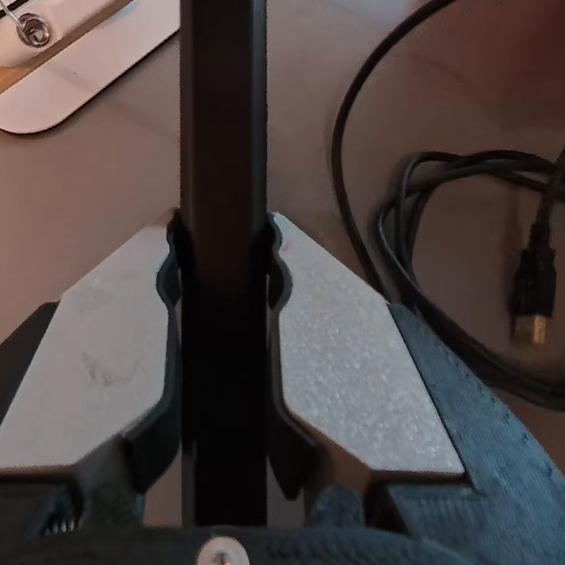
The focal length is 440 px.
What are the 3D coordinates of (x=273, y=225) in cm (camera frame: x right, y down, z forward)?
(-0.3, -1.6, 12.2)

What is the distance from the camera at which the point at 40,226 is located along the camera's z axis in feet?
0.725

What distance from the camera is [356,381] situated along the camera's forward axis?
8.0cm

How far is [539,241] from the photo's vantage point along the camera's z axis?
0.730 ft

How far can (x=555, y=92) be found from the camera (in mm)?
271

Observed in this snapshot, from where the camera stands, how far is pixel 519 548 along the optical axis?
62mm

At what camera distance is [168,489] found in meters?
0.182

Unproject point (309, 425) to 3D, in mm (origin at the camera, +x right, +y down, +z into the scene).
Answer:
(3, 22, 72)

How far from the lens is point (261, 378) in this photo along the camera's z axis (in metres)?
0.122

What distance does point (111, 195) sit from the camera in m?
0.231

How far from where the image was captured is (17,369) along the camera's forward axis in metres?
0.074
